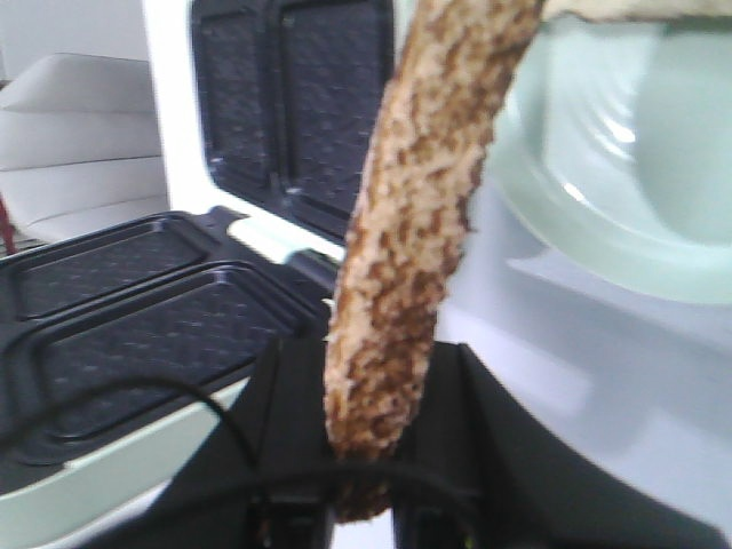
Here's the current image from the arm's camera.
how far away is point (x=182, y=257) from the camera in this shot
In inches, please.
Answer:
Looks like 14.1 in.
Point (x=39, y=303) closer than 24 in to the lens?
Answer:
Yes.
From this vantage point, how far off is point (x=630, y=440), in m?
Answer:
Roughly 0.245 m from the viewpoint.
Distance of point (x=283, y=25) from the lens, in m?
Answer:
The camera is 0.310 m from point (x=283, y=25).
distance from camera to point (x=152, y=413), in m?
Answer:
Around 0.214 m.
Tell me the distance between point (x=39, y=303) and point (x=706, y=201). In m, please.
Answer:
About 0.330 m, straight-line.
